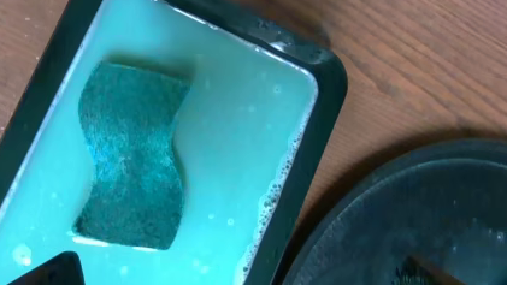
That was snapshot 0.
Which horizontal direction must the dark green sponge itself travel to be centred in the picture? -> right
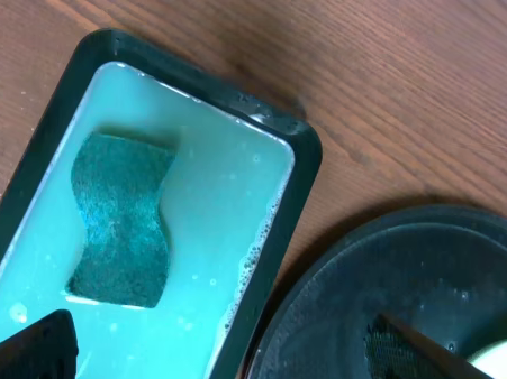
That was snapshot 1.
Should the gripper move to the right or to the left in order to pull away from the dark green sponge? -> right
